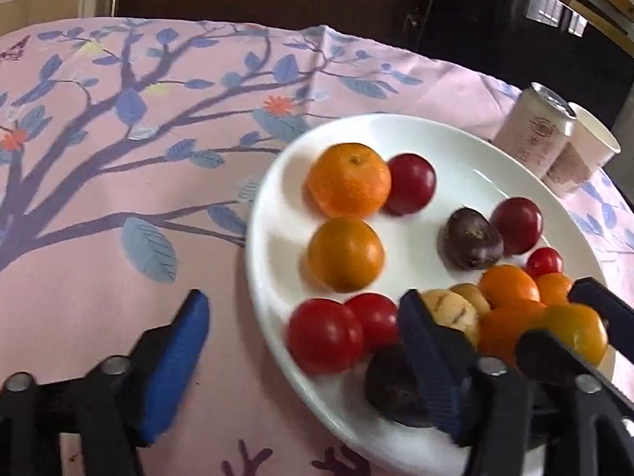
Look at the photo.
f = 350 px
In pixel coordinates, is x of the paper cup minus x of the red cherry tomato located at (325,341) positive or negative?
positive
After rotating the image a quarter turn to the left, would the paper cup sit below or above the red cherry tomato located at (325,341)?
above
